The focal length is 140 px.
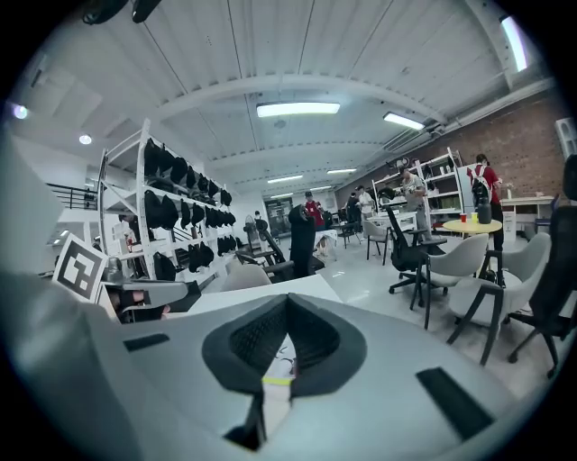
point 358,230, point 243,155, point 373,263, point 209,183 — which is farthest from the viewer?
point 358,230

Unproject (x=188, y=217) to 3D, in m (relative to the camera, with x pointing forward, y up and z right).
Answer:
(1.009, 0.095, -0.842)

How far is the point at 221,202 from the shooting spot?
2.087 metres

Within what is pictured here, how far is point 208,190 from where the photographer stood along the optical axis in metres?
1.609

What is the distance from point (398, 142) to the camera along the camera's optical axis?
108.34 inches

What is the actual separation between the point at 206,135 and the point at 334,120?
241.9 cm

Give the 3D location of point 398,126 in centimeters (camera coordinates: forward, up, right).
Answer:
(225.8, 246.2, 266.9)

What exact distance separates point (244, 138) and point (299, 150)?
54.05 inches

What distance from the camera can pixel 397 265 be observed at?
1103 mm

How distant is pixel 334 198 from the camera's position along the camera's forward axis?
15.542 ft

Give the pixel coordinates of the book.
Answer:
[279,366]

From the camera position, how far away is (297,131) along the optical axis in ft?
8.159

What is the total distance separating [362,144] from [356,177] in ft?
5.054

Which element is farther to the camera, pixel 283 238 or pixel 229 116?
pixel 283 238

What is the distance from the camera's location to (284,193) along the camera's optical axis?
4624 mm

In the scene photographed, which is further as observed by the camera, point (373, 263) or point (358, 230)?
point (358, 230)

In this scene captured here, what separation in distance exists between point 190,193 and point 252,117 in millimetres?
1586

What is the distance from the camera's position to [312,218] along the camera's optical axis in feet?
3.396
